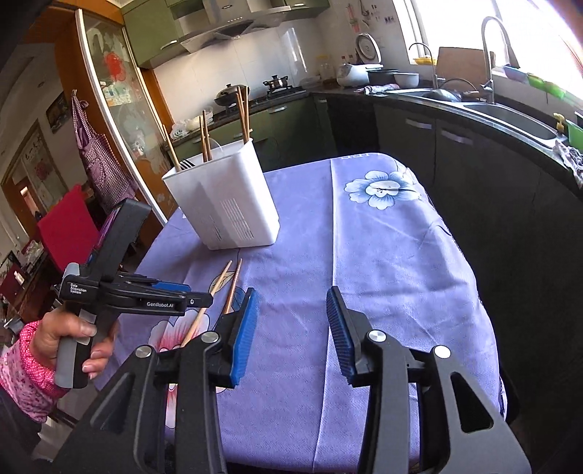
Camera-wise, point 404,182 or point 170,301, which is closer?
point 170,301

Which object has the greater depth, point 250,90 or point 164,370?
point 250,90

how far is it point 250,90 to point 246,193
~215.9cm

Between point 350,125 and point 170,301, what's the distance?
~134.1cm

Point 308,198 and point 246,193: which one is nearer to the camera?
point 246,193

